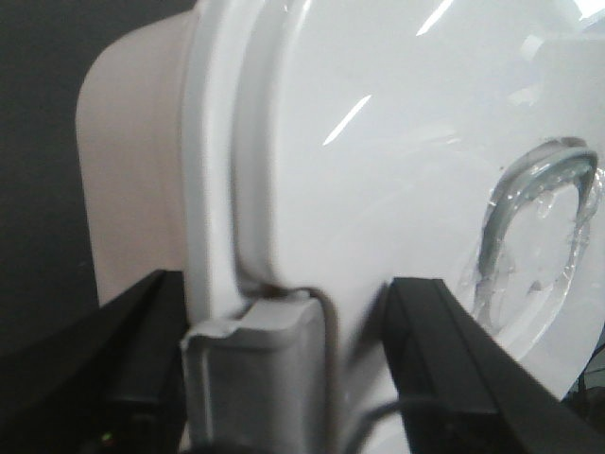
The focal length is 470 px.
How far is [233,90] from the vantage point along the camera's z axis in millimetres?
86

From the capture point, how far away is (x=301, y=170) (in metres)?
0.089

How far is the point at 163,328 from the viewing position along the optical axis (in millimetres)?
92

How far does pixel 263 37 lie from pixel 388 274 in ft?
0.206

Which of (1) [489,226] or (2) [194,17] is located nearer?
(2) [194,17]

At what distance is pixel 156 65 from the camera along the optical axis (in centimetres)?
10.2

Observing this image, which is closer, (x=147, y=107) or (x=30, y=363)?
(x=30, y=363)

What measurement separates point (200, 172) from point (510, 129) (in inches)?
3.55

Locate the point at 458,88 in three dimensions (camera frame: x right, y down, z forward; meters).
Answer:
(0.038, -0.028, 0.110)

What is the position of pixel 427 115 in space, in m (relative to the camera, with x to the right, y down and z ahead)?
(0.031, -0.021, 0.107)

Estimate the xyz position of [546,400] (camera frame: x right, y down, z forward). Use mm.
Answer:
(37, 29, 70)

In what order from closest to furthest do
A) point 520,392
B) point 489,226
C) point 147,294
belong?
point 520,392 < point 147,294 < point 489,226

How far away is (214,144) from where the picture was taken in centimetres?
8.6

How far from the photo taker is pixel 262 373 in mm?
84

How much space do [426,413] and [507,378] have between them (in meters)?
0.014

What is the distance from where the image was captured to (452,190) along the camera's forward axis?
0.401ft

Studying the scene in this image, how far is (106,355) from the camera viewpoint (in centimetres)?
8.0

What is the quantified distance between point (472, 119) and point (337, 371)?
0.070m

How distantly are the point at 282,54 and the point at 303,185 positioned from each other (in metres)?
0.024

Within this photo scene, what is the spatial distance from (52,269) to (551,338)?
0.302 metres

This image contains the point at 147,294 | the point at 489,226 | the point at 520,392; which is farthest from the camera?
the point at 489,226

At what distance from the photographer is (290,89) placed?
84 millimetres
